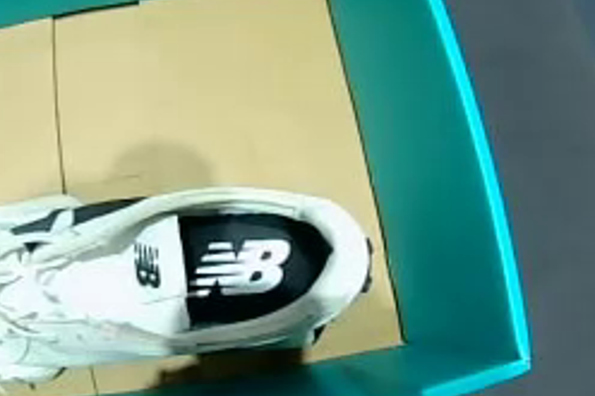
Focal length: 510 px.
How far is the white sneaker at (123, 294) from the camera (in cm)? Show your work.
Actual size ≈ 7.3 cm
Edge pixels: (115, 203), (129, 359)
Size in the image = √((129 - 115)² + (359 - 203)²) = 157 px
Depth = focal length × actual size / size in the image = 510 × 7.3 / 157 = 23.7 cm
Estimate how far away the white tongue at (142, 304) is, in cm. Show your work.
Actual size ≈ 4.1 cm
Edge pixels: (117, 254), (157, 333)
Size in the image = √((157 - 117)² + (333 - 254)²) = 89 px
Depth = focal length × actual size / size in the image = 510 × 4.1 / 89 = 23.5 cm
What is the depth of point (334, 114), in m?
0.357
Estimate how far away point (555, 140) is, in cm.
39.7
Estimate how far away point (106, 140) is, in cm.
32.7
